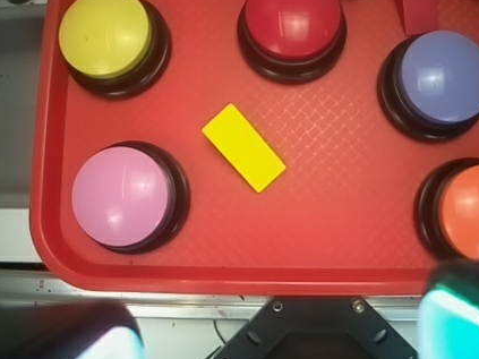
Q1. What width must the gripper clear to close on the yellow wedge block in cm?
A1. approximately 3.1 cm

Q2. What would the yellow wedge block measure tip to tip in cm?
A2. approximately 6.4 cm

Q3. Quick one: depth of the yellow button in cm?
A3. approximately 26.1 cm

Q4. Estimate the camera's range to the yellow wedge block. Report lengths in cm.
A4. approximately 27.6 cm

